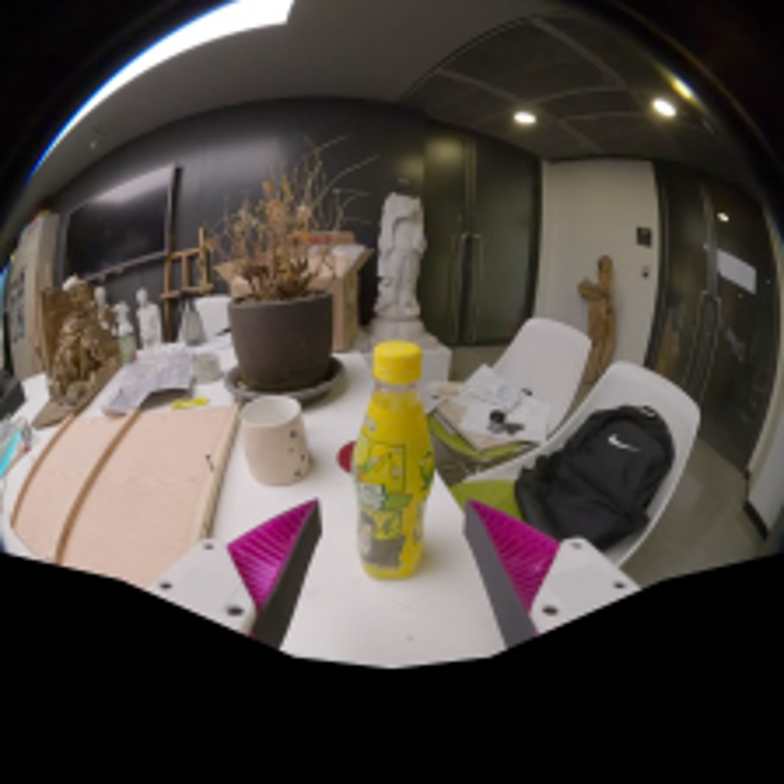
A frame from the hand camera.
Determine the physical width of the yellow bottle. Reply in plain English.
Answer:
To fit around the yellow bottle, the fingers should spread 55 mm.
